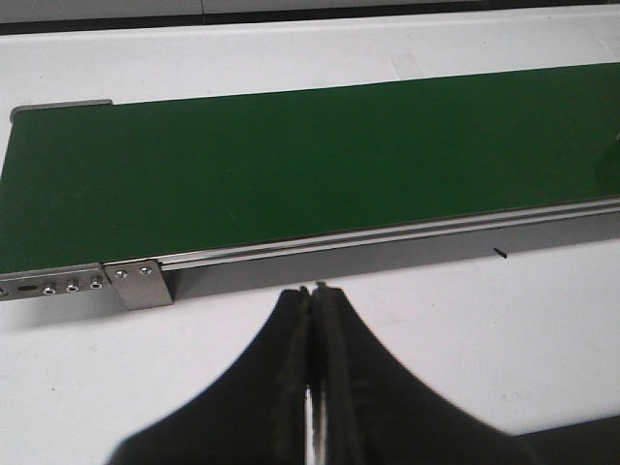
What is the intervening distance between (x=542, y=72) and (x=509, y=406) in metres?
0.298

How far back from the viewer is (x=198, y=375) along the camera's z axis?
343mm

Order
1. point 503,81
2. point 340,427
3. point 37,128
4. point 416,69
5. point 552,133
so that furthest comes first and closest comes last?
point 416,69
point 503,81
point 552,133
point 37,128
point 340,427

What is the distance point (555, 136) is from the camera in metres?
0.401

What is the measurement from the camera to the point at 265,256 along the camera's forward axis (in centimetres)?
34.3

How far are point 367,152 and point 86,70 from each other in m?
0.331

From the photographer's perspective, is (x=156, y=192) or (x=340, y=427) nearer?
(x=340, y=427)

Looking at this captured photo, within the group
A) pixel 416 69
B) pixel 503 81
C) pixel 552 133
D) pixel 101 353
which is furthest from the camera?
pixel 416 69

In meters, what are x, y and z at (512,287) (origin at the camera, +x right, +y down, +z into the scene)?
(0.168, 0.063, 0.397)

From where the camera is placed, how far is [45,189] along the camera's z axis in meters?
0.344

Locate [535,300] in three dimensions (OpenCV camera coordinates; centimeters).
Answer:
(18.3, 7.3, 39.0)

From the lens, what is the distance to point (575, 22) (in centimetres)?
61.8

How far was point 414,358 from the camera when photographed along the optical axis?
0.359m

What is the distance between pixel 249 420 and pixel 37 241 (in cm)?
30.9

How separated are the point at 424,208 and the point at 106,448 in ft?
0.892

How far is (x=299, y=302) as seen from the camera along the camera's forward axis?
0.109 meters

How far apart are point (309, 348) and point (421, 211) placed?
263 mm

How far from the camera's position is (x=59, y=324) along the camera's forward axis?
1.174 ft

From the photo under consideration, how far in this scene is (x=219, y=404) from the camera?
6.8 centimetres

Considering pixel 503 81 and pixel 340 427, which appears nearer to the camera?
pixel 340 427

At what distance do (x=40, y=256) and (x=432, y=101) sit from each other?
1.076 feet

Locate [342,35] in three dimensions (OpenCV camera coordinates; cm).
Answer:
(3.8, -21.2, 57.6)
